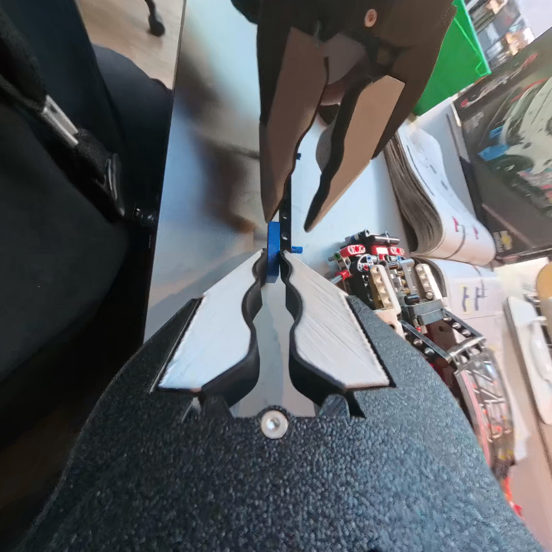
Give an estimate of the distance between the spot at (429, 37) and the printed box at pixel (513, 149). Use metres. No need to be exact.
About 0.60 metres.
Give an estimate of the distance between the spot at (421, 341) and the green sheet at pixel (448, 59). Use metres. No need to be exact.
About 0.44 metres.
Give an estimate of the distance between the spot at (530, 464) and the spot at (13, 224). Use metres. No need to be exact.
About 0.58 metres.
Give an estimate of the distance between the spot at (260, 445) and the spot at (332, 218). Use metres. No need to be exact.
About 0.21 metres.
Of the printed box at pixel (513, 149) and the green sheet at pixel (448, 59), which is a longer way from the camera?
The printed box.
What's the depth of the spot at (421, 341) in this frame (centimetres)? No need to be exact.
About 15 centimetres.
